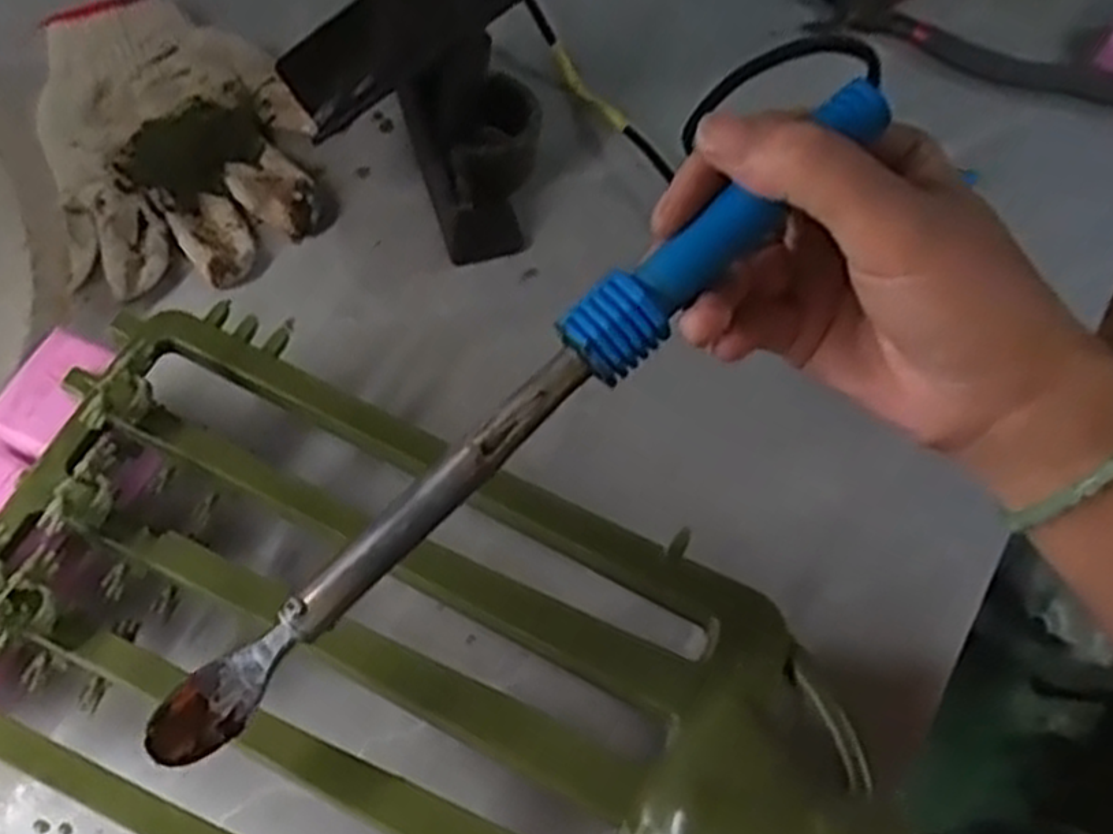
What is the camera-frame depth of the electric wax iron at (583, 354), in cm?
31.9
